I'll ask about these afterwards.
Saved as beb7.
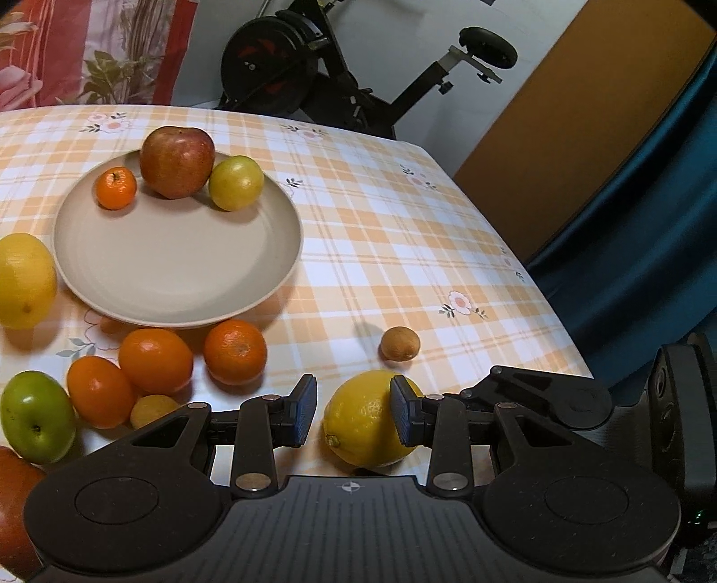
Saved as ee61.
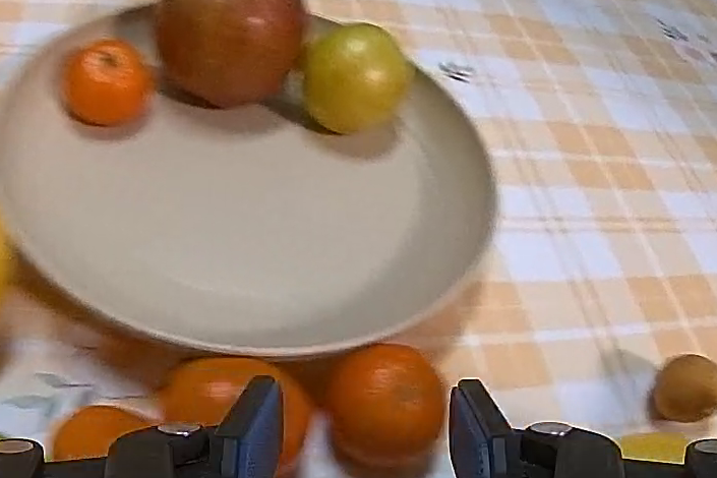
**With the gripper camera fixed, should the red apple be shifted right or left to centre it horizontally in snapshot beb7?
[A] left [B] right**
[B] right

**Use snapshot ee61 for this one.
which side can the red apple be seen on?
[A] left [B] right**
[A] left

